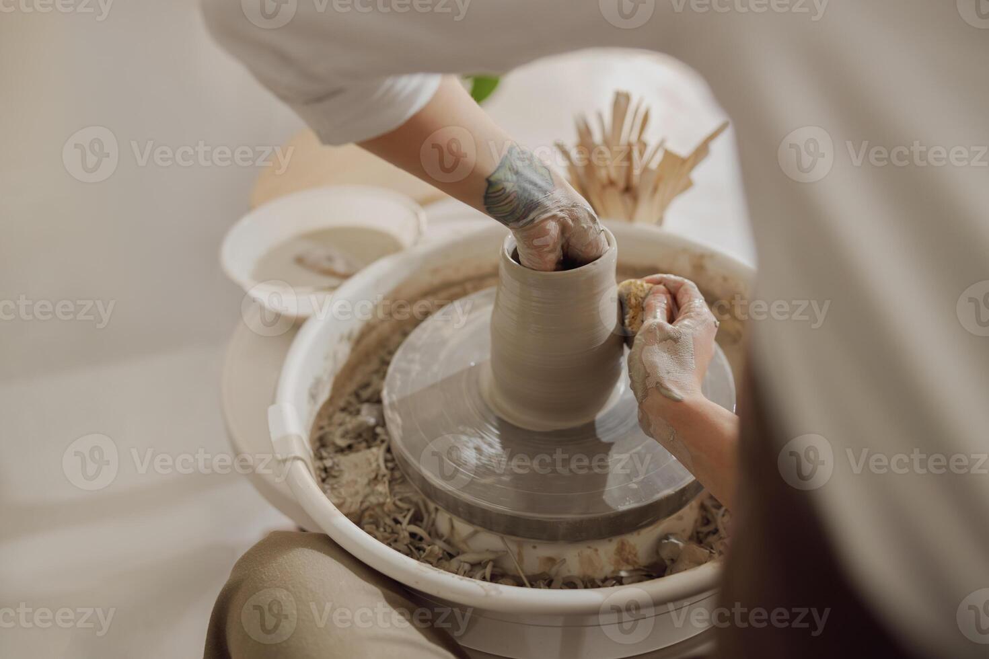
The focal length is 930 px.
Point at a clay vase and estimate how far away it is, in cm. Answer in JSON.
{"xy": [553, 342], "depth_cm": 64.3}
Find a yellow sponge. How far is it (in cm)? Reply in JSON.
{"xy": [632, 305], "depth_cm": 67.4}
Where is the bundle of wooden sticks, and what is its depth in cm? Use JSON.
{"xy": [629, 165], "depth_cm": 90.3}
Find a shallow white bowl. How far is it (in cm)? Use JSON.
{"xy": [307, 221], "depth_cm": 100.5}
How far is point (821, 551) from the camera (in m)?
0.41
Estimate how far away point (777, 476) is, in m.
0.41
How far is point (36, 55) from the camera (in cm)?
105.8
